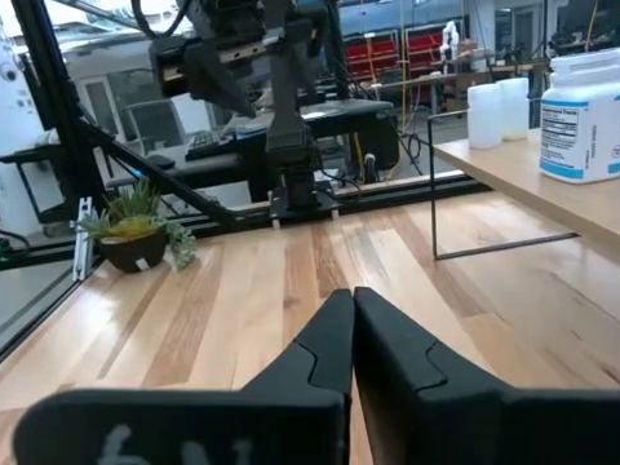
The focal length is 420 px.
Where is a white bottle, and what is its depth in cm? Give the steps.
Pixel: (584, 110)
Opposite edges: (582, 183), (585, 55)
Apparent span = √((585 - 582)² + (183 - 55)²) = 128 px
True span ≈ 8.7 cm
Depth = focal length × true span / apparent span = 420 × 8.7 / 128 = 28.5 cm
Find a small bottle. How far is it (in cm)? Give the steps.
Pixel: (483, 94)
Opposite edges: (468, 116), (501, 116)
Apparent span = 501 - 468 = 33 px
True span ≈ 3.3 cm
Depth = focal length × true span / apparent span = 420 × 3.3 / 33 = 42.0 cm
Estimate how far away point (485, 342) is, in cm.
37.7
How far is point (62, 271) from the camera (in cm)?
71.8
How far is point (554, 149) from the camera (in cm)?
30.2
